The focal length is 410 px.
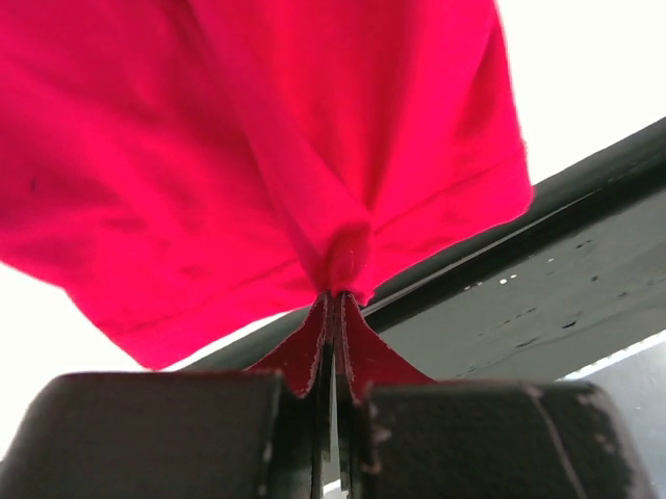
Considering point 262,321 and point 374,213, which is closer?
point 374,213

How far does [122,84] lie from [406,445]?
0.139 metres

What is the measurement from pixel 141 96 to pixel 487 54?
116 mm

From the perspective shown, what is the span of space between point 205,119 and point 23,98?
0.175 ft

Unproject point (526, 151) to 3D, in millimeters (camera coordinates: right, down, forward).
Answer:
(74, -40, 160)

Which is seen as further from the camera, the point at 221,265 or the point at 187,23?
the point at 221,265

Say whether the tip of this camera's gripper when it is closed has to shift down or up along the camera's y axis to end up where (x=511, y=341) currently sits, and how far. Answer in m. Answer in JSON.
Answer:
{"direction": "down", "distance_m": 0.034}

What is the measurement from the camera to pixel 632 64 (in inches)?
6.20

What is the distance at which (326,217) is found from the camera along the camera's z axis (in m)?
0.152

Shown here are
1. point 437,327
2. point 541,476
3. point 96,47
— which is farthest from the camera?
point 437,327

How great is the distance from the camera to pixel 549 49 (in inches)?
5.83

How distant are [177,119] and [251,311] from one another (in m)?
0.084

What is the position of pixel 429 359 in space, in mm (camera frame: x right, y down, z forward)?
(51, 62, 232)

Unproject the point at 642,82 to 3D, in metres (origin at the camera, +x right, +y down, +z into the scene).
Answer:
(0.122, -0.068, 0.163)

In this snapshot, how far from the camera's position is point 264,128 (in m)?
0.139

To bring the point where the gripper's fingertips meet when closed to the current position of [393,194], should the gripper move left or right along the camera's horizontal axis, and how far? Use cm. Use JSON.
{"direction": "right", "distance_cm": 2.3}

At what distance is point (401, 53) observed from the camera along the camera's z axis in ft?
0.425

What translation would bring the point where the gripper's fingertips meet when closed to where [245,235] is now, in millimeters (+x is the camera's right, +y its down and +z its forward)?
(-36, -25, 13)

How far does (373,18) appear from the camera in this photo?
126mm

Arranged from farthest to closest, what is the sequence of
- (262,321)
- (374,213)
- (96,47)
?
(262,321) > (374,213) > (96,47)

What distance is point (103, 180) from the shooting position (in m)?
0.140

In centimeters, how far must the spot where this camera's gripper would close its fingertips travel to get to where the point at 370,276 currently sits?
2.3

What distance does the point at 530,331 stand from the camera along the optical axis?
234mm

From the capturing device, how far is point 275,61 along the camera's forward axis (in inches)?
5.09

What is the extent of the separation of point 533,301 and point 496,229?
0.054m

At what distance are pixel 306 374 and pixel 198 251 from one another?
10.2 centimetres
